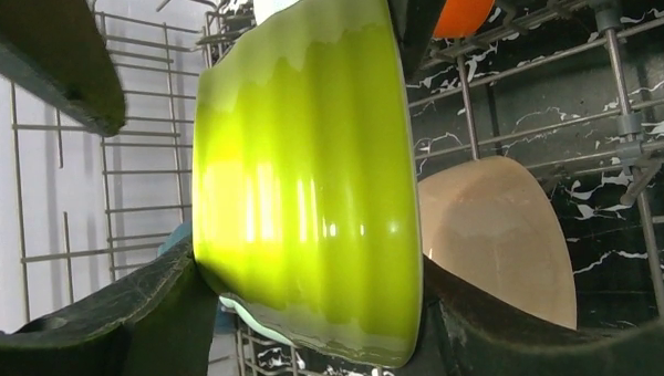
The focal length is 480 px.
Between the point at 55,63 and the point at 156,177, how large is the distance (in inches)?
17.29

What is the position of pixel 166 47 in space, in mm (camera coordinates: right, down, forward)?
(-190, -162, 536)

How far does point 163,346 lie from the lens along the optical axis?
87mm

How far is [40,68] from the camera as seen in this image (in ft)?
0.29

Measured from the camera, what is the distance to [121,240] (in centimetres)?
47.5

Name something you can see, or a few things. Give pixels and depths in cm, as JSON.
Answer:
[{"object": "tan bowl", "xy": [496, 230], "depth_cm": 20.3}, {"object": "yellow-green bowl", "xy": [302, 164], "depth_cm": 9.5}]

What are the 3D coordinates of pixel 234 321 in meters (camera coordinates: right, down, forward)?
(-0.093, 0.126, 0.452)

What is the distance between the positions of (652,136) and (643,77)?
0.03 metres

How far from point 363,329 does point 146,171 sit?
1.498 feet

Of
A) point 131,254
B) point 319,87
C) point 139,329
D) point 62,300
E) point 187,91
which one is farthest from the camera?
point 187,91

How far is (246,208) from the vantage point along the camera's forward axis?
0.327 feet

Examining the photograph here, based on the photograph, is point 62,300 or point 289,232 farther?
point 62,300

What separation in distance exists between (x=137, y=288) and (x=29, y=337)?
0.03 meters

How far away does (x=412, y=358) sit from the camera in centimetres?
10.6

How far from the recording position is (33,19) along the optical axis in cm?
8.7

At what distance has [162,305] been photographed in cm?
8.6

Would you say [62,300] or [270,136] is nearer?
[270,136]

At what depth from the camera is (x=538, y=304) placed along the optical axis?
0.19 metres
